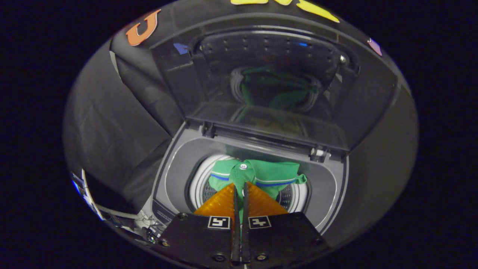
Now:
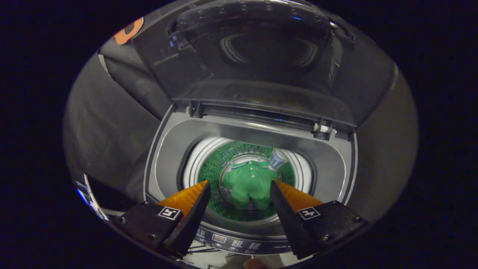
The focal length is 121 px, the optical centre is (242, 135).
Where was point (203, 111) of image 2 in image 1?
[214, 131]
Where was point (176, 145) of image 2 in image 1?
[187, 159]
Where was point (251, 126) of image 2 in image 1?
[255, 149]
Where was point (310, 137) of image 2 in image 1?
[307, 160]
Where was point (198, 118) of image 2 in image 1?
[209, 138]
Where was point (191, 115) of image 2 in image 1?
[203, 134]
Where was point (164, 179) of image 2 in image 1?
[173, 188]
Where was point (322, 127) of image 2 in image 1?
[318, 151]
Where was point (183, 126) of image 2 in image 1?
[195, 142]
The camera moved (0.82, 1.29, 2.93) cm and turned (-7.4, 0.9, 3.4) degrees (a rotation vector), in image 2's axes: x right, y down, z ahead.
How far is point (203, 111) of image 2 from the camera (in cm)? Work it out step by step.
Same point in image 1: (214, 131)
Lens distortion: too large to triangulate
Estimated depth ≈ 18.9 cm
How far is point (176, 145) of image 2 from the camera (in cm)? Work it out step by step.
Same point in image 1: (187, 159)
Lens distortion: too large to triangulate
Estimated depth ≈ 20.8 cm
